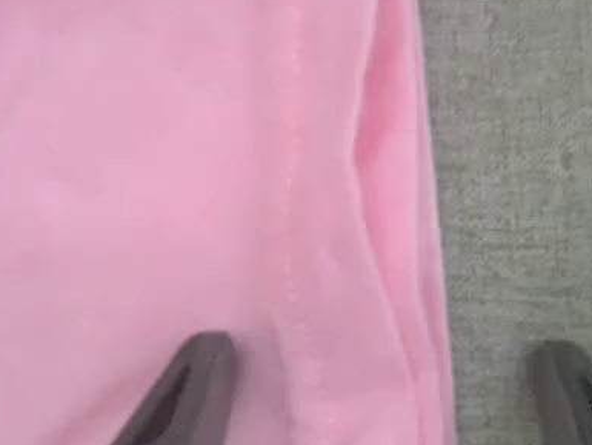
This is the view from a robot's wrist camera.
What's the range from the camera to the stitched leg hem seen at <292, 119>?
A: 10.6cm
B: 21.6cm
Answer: A
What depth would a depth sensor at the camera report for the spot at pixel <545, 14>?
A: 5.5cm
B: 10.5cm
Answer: B
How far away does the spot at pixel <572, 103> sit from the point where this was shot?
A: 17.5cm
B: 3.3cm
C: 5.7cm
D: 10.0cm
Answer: D
